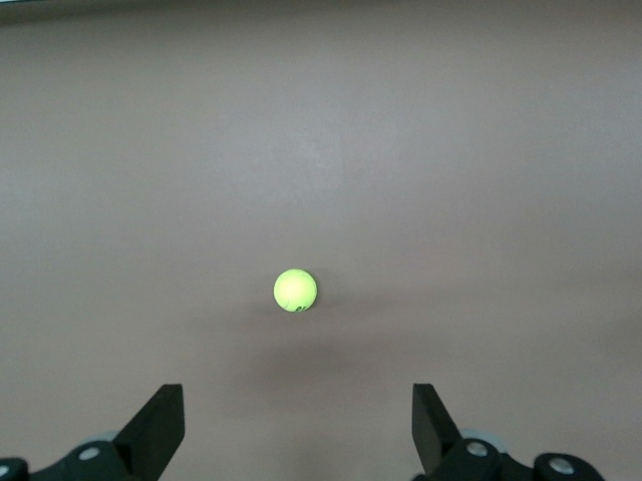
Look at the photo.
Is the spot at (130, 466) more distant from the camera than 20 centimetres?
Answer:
no
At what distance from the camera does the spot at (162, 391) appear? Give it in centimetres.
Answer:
approximately 14.1 centimetres
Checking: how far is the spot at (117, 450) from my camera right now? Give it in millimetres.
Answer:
approximately 108 millimetres
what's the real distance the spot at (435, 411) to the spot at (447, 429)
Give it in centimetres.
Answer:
approximately 1.0 centimetres
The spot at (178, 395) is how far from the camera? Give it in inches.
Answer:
approximately 5.7 inches
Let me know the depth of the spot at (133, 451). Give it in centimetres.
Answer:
approximately 11.2 centimetres
